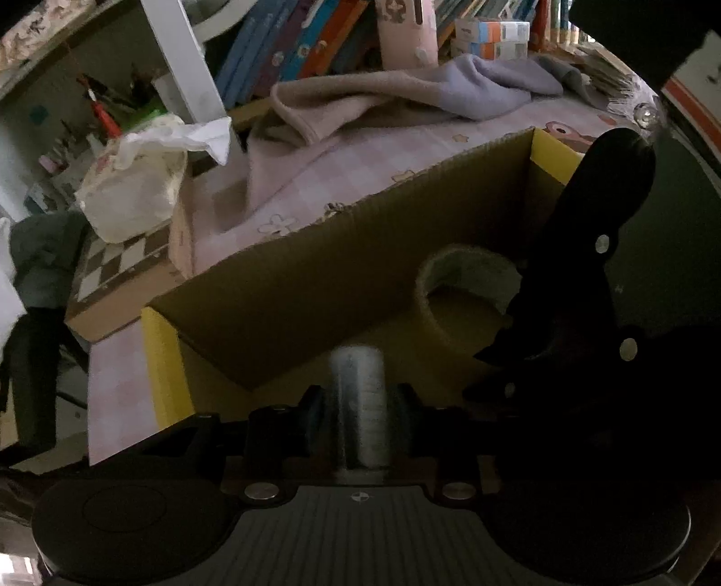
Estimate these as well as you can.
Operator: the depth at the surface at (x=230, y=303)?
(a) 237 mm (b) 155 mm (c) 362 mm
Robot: b
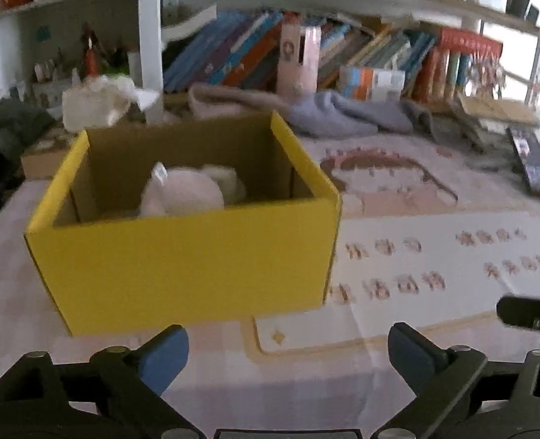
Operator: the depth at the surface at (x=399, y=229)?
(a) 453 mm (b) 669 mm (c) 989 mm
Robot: a
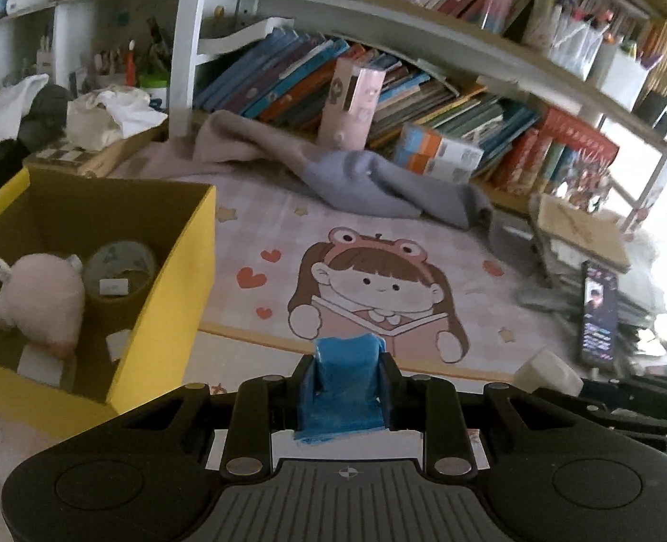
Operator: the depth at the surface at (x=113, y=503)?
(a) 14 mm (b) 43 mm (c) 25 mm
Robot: b
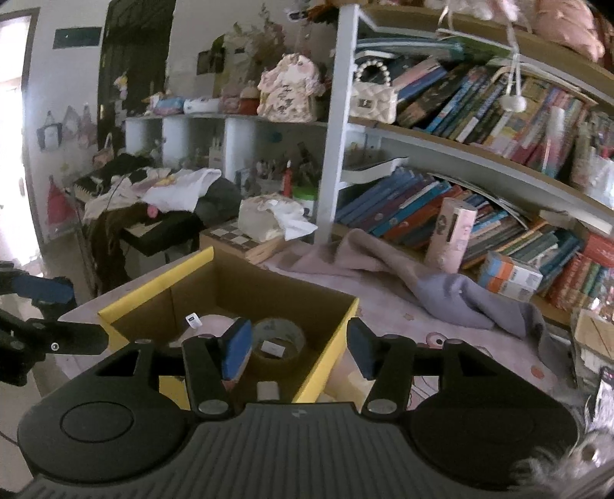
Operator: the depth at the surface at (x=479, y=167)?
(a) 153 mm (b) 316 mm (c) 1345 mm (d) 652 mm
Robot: d
